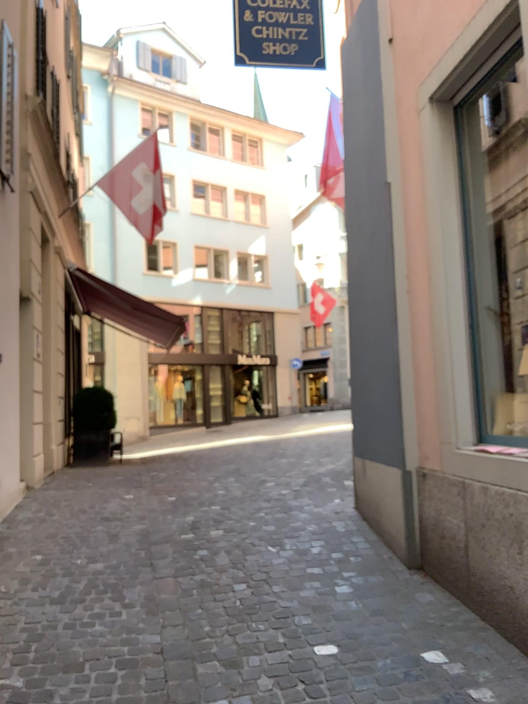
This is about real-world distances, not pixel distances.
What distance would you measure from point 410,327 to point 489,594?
5.35 feet

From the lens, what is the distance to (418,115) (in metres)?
3.63

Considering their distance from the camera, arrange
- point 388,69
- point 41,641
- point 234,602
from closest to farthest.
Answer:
point 41,641 → point 234,602 → point 388,69

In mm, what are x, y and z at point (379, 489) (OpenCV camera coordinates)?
(816, 995, 4238)

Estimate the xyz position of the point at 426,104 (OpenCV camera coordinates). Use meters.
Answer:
(0.96, -1.46, 3.53)

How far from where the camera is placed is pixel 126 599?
10.7ft

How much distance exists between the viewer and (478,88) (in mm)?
3279

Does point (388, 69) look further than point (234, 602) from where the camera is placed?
Yes

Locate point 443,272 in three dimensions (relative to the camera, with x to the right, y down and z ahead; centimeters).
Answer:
(102, -45, 341)

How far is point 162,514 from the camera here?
15.9 feet

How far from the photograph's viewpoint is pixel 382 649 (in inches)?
106

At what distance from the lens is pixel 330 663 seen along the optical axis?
2590 mm

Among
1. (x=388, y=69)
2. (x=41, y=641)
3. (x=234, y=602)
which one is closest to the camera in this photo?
(x=41, y=641)

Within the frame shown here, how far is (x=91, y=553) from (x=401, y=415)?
226 cm

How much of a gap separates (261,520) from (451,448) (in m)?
1.89

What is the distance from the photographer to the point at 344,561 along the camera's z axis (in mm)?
3766

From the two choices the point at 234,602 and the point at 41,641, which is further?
the point at 234,602

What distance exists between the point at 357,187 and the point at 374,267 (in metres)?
0.62

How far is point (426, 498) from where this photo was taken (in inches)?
141

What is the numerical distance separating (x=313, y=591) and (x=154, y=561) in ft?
3.68

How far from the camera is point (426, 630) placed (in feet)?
9.32

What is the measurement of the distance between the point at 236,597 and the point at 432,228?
237cm
